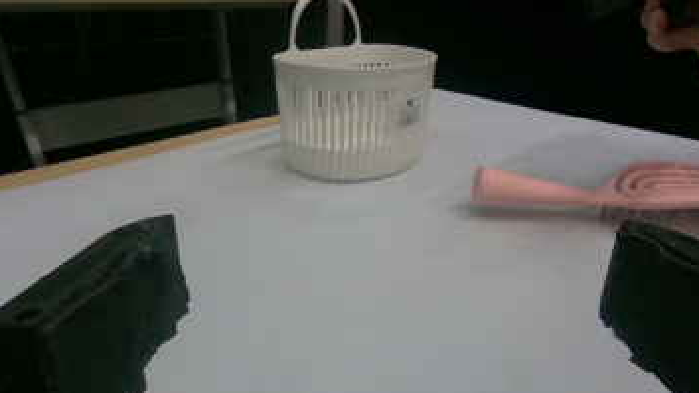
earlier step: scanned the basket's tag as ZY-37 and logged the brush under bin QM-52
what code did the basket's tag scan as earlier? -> ZY-37
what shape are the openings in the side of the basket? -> tall narrow slots
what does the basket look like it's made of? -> plastic
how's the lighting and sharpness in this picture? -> it's a bit dim and slightly soft, with a very dark background.
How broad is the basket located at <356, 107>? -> That'd be about 143 mm.
